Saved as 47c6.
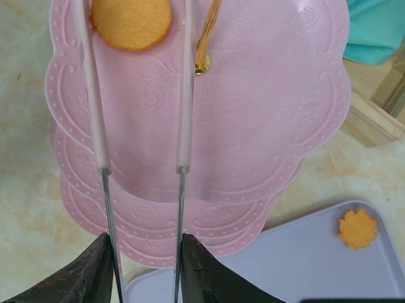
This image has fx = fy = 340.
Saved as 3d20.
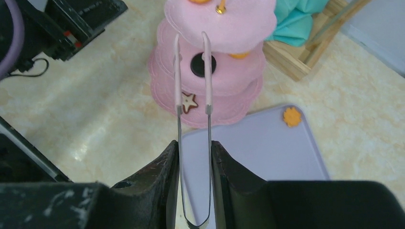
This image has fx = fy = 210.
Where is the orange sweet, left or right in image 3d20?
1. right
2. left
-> 1. right
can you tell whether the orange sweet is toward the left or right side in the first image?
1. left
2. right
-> 1. left
